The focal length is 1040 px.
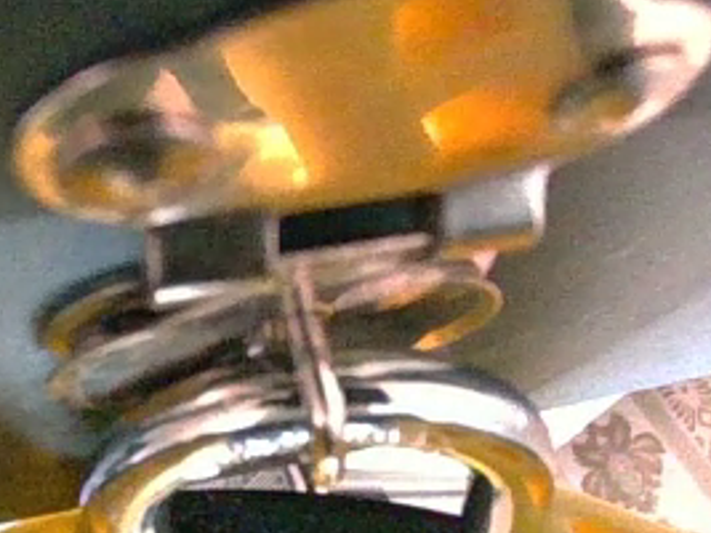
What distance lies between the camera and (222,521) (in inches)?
2.95

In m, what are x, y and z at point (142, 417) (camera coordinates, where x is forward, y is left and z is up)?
(0.066, 0.013, -0.009)

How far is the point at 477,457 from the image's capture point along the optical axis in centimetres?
6.7

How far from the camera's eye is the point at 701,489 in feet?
2.38

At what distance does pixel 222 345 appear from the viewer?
2.42 inches

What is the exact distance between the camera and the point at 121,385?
6.4cm

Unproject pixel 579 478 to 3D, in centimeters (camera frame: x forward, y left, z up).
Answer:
(77.2, -16.0, -15.1)

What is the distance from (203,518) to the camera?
0.246 feet

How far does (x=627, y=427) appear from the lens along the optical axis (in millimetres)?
760

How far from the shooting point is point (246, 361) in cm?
6.4

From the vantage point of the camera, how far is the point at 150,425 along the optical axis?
6.5 centimetres

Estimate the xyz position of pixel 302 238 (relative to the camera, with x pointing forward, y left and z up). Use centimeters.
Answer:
(5.0, 0.3, 0.1)
